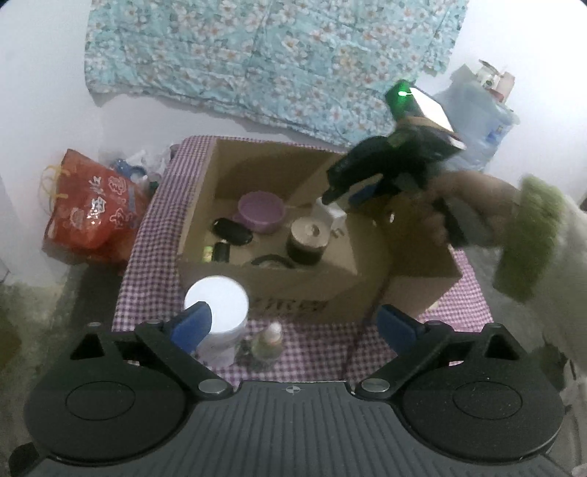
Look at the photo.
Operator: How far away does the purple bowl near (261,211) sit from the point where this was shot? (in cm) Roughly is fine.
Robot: I'd estimate 40 centimetres.
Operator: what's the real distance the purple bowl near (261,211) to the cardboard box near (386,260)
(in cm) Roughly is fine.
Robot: They're about 21 centimetres apart.
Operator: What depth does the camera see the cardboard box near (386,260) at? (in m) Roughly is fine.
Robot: It's about 0.42 metres away.
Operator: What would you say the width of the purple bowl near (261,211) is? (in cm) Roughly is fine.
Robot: Something like 7 centimetres.
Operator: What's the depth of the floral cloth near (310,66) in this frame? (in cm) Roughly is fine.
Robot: Close to 81 centimetres.
